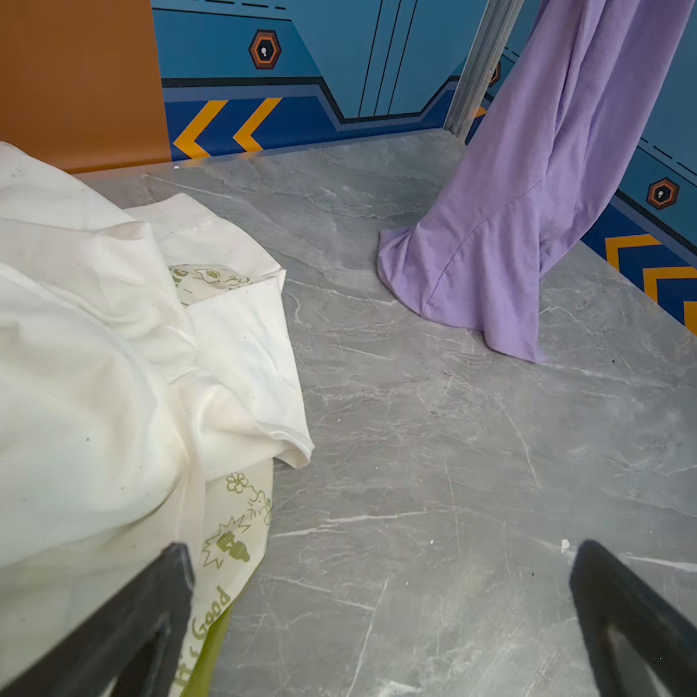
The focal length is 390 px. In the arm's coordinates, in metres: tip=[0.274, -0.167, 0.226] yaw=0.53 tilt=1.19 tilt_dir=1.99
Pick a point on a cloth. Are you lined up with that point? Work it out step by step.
Cloth: pixel (529, 190)
Spot straight below the gripper: (292, 651)
Gap right in the image ≈ 0.174 m
Gap up in the image ≈ 0.347 m
Image right, in the arm's axes = (cos(yaw), sin(yaw)) = (cos(0.53), sin(0.53)) = (0.863, 0.506)
Image up, in the arm's axes = (-sin(yaw), cos(yaw)) = (-0.506, 0.863)
Move = gap right · image right + gap up · image up = 0.174 · (0.863, 0.506) + 0.347 · (-0.506, 0.863) = (-0.025, 0.388) m
New position = tip + move = (0.274, -0.167) + (-0.025, 0.388) = (0.249, 0.221) m
Distance to move = √((-0.025)² + 0.388²) = 0.389 m
Lined up (within 0.02 m)? 0.389 ≥ 0.02, so no
